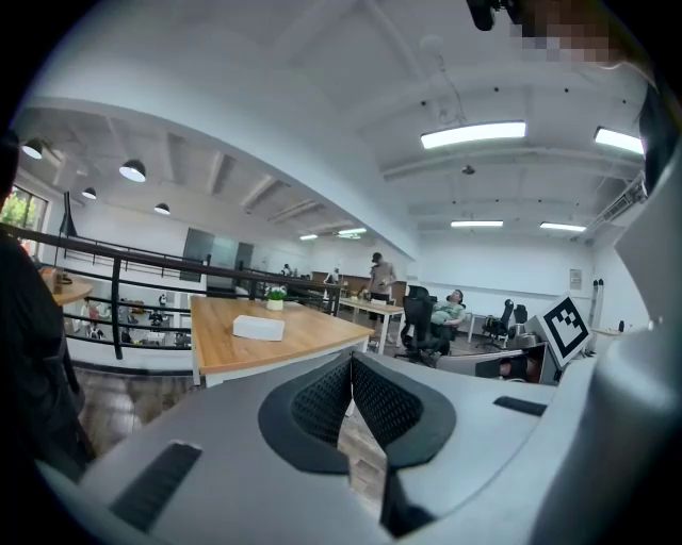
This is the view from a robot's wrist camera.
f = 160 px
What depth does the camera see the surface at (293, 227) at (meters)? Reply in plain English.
The surface at (293, 227) has a depth from the camera of 7.16 m.
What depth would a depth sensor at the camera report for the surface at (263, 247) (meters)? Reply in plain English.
The z-distance from the camera to the surface at (263, 247) is 6.68 m.
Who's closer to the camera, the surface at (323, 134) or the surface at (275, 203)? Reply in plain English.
The surface at (323, 134) and the surface at (275, 203) differ in depth, and the closer of them is the surface at (323, 134).
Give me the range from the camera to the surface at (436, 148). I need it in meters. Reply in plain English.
Measured from the camera, the surface at (436, 148) is 2.26 m away.
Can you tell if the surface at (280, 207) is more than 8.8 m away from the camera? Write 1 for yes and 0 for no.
0
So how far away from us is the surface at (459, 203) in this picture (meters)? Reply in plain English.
The distance from the camera to the surface at (459, 203) is 3.51 m.
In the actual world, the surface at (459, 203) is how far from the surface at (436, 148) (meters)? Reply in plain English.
Going straight from the surface at (459, 203) to the surface at (436, 148) covers 1.87 m.
